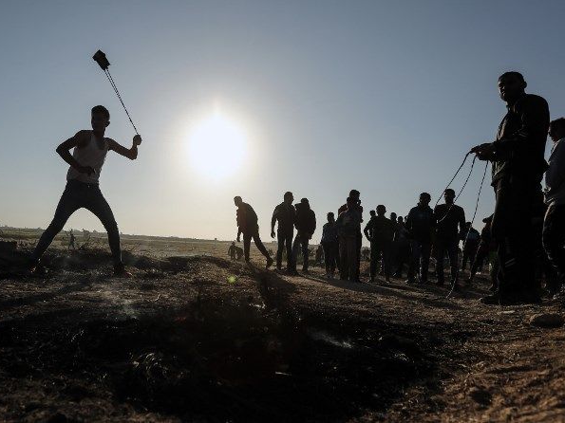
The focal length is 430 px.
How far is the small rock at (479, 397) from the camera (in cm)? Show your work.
Edge pixels: (468, 396), (492, 396)
Actual span: about 13.7 cm
Span in pixels = 492 - 468 = 24 px
Depth = focal length * actual span / span in pixels = 430 * 13.7 / 24 = 245.5 cm
